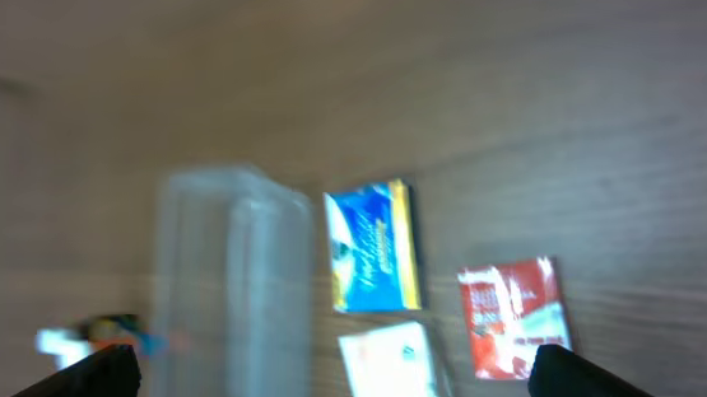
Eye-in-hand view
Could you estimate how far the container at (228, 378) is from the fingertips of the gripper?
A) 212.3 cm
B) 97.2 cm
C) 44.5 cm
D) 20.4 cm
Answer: C
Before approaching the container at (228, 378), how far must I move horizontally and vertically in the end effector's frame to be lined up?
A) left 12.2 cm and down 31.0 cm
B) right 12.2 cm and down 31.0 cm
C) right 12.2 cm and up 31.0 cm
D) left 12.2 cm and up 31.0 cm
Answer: A
